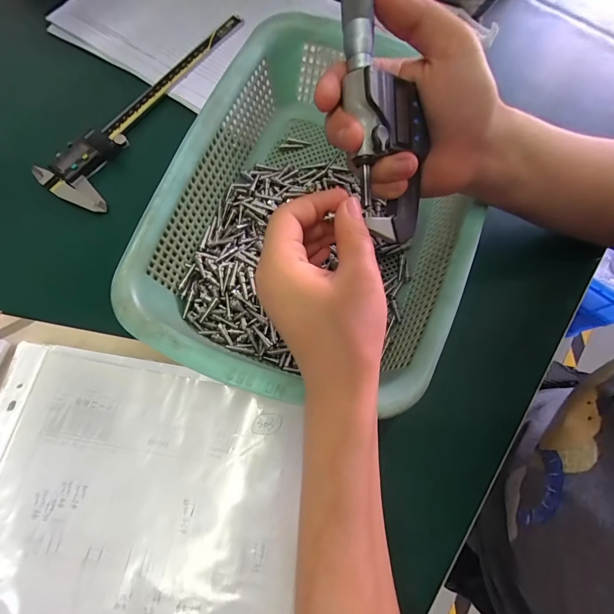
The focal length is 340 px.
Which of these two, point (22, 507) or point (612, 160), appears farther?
point (612, 160)

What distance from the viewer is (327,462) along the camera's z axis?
16.9 cm

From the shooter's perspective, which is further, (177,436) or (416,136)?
(177,436)

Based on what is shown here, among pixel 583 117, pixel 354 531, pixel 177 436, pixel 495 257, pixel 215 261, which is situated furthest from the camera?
pixel 583 117

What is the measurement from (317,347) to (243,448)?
124 millimetres

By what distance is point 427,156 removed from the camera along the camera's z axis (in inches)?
8.70

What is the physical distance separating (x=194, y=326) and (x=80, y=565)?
6.95 inches

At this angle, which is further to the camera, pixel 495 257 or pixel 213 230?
pixel 495 257

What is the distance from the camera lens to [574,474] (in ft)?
0.663

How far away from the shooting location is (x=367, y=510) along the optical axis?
173mm

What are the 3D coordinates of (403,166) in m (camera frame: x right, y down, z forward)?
(0.056, -0.081, 0.203)

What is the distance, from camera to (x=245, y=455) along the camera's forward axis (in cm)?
24.5

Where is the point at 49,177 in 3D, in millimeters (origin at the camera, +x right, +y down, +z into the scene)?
(-243, -121, 329)

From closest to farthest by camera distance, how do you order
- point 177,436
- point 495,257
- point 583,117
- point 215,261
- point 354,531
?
1. point 354,531
2. point 177,436
3. point 215,261
4. point 495,257
5. point 583,117

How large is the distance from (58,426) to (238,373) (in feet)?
0.480

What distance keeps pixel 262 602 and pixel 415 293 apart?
0.248 m

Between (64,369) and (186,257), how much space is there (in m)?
0.124

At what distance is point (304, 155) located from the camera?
344 mm

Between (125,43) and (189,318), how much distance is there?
32.1 cm

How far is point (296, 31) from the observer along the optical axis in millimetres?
291

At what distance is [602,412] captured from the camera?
0.710ft

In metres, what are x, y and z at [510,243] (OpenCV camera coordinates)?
(0.207, -0.064, 0.352)

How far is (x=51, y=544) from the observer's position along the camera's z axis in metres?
0.224
